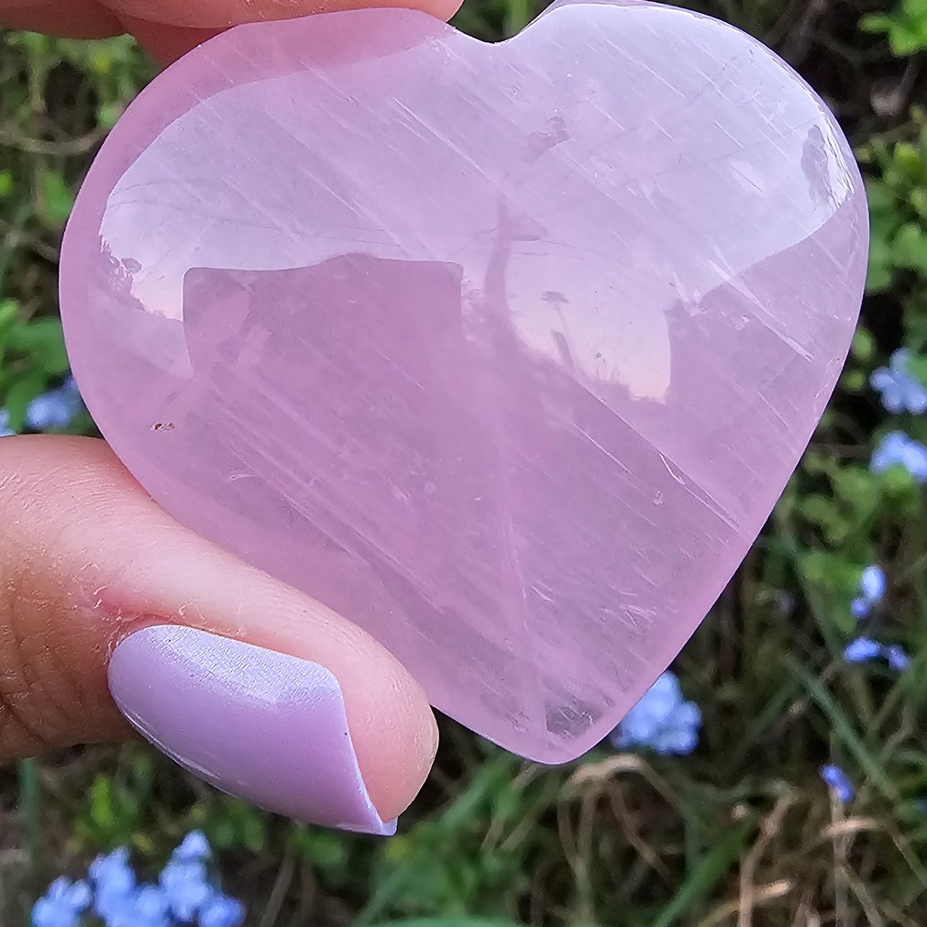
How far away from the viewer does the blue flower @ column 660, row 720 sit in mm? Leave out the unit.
377
